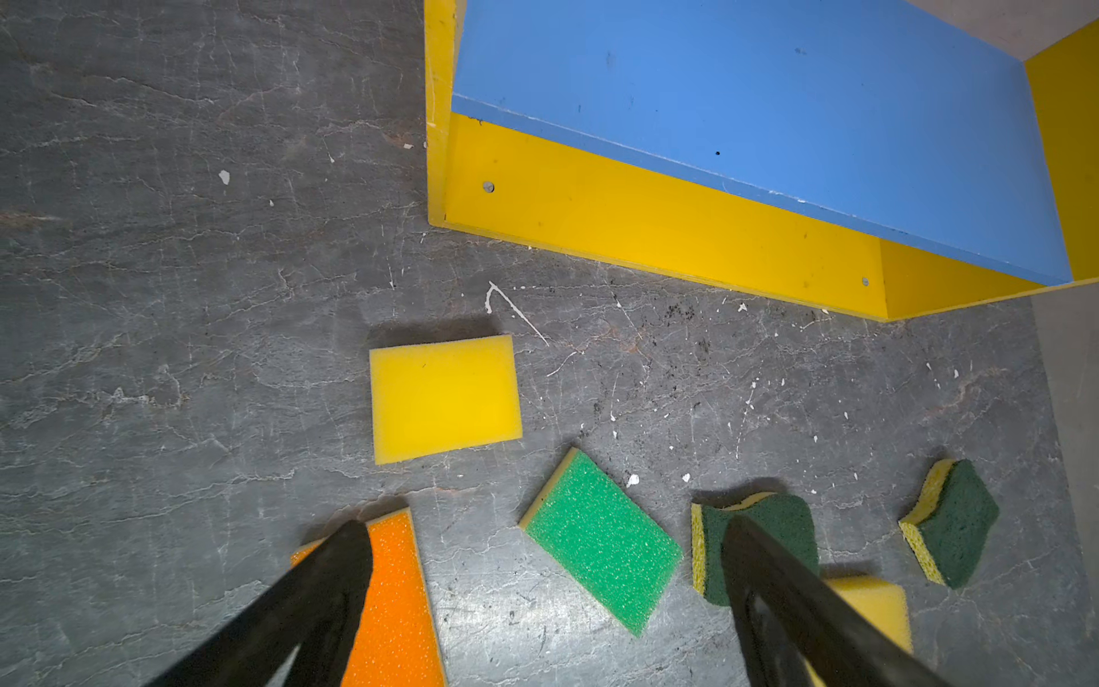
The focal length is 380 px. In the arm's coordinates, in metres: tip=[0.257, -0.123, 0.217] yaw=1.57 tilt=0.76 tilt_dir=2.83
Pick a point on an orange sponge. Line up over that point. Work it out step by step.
Orange sponge: at (395, 652)
Going straight down, the gripper lands at: (467, 469)
Error right in the picture ≈ -0.041 m
Error up in the picture ≈ -0.098 m
Picture right, in the arm's axes = (cos(yaw), sin(yaw)) = (cos(1.57), sin(1.57)) = (0.001, 1.000)
Picture up, in the arm's axes = (-sin(yaw), cos(yaw)) = (-1.000, 0.001)
Move = error right × picture right + error up × picture up = -0.041 × (0.001, 1.000) + (-0.098) × (-1.000, 0.001) = (0.098, -0.041) m
New position = tip + move = (0.257, -0.123) + (0.098, -0.041) = (0.355, -0.164) m
Length of the move = √(0.098² + (-0.041)²) = 0.106 m
Already lined up (within 0.02 m)? 0.106 ≥ 0.02, so no
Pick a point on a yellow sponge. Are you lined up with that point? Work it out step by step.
Yellow sponge: at (444, 390)
Going straight down, the gripper lands at: (467, 469)
Error right in the picture ≈ -0.020 m
Error up in the picture ≈ 0.052 m
Picture right, in the arm's axes = (cos(yaw), sin(yaw)) = (cos(1.57), sin(1.57)) = (0.001, 1.000)
Picture up, in the arm's axes = (-sin(yaw), cos(yaw)) = (-1.000, 0.001)
Move = error right × picture right + error up × picture up = -0.020 × (0.001, 1.000) + 0.052 × (-1.000, 0.001) = (-0.052, -0.020) m
New position = tip + move = (0.257, -0.123) + (-0.052, -0.020) = (0.205, -0.143) m
Length of the move = √((-0.052)² + (-0.020)²) = 0.056 m
Lined up (within 0.02 m)? 0.056 ≥ 0.02, so no
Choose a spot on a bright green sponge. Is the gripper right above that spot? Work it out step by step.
Bright green sponge: at (581, 521)
Going straight down, the gripper lands at: (467, 469)
Error right in the picture ≈ 0.084 m
Error up in the picture ≈ -0.035 m
Picture right, in the arm's axes = (cos(yaw), sin(yaw)) = (cos(1.57), sin(1.57)) = (0.001, 1.000)
Picture up, in the arm's axes = (-sin(yaw), cos(yaw)) = (-1.000, 0.001)
Move = error right × picture right + error up × picture up = 0.084 × (0.001, 1.000) + (-0.035) × (-1.000, 0.001) = (0.035, 0.084) m
New position = tip + move = (0.257, -0.123) + (0.035, 0.084) = (0.292, -0.039) m
Length of the move = √(0.035² + 0.084²) = 0.091 m
Lined up (within 0.02 m)? 0.091 ≥ 0.02, so no
